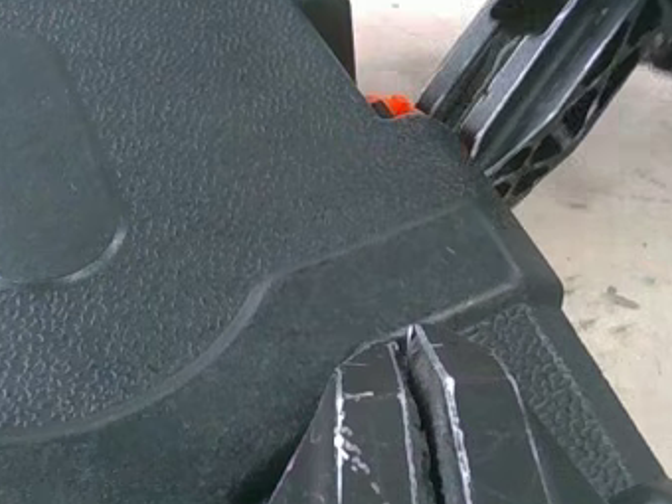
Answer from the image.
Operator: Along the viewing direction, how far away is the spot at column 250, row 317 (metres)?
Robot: 0.107
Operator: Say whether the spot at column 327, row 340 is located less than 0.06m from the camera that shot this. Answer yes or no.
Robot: no
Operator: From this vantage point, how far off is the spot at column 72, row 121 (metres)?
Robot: 0.127
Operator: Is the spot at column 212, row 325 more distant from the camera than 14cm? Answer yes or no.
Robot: no
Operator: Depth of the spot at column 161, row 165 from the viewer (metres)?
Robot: 0.125
